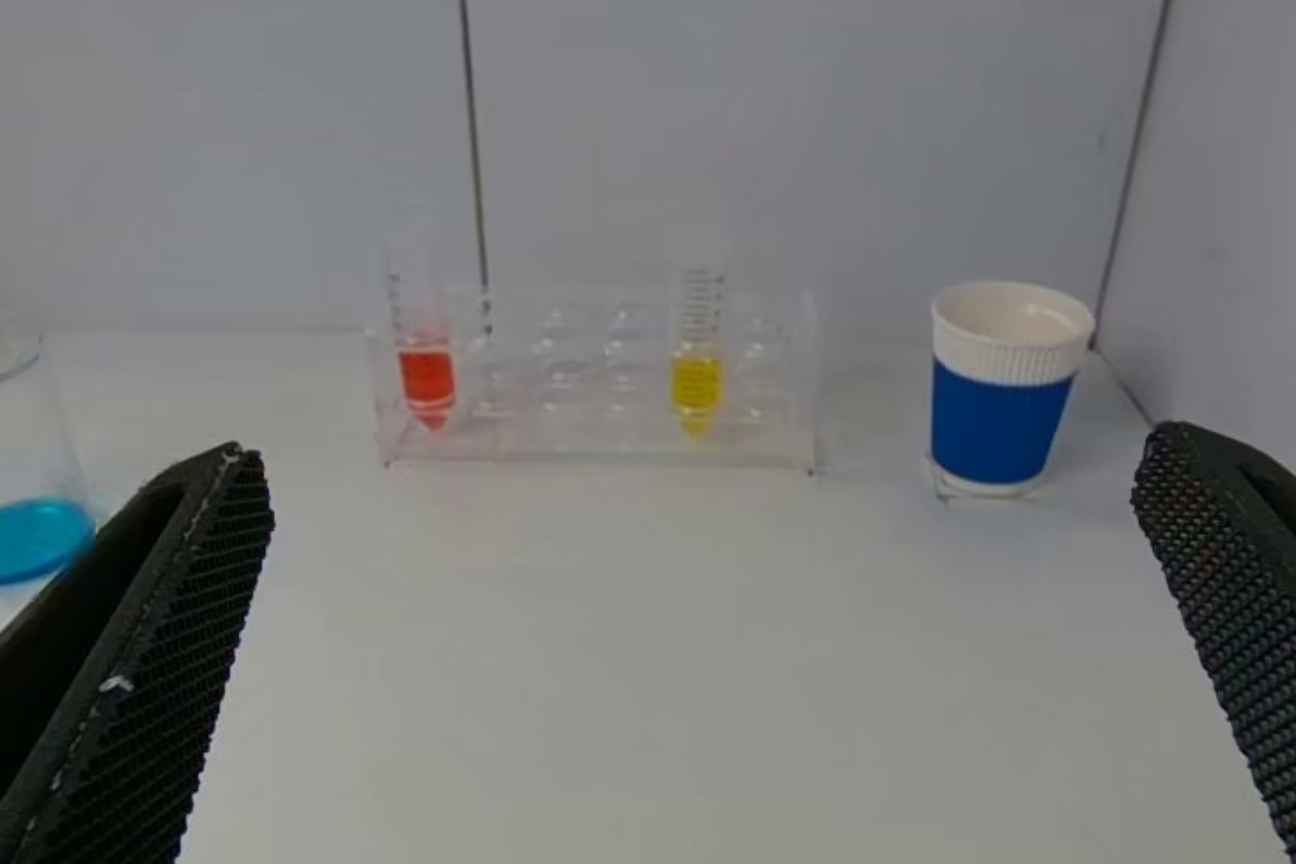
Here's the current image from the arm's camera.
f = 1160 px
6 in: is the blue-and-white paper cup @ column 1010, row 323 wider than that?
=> no
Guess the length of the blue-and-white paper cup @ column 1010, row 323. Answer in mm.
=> approximately 109 mm
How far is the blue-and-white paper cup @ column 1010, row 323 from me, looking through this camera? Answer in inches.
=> approximately 23.1 in
